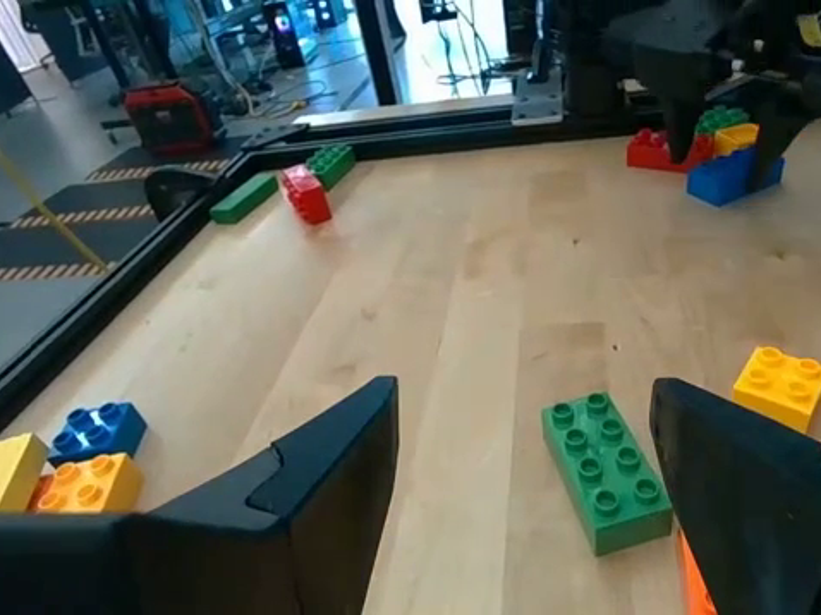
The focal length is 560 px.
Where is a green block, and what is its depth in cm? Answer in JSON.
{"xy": [614, 483], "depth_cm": 21.7}
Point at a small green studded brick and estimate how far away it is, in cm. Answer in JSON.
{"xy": [330, 162], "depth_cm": 54.1}
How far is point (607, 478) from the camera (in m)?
0.219
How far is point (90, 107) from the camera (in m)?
4.290
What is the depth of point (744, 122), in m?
0.484
